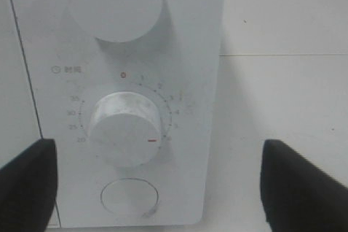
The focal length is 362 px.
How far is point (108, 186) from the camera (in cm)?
22.2
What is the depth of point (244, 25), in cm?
54.8
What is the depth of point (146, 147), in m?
0.184
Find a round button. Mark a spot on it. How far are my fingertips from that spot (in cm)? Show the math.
Where the fingertips would meet: at (160, 164), depth ≈ 12.0 cm
Round button: at (127, 198), depth ≈ 22.8 cm
Ahead = object depth - fingertip depth = 22.8 - 12.0 = 10.8 cm
Right of the fingertips ≈ -2.0 cm
Down from the fingertips ≈ 4.9 cm
Distance = √(ahead² + right² + down²) = √(10.8² + (-2.0)² + 4.9²) = 12.0 cm
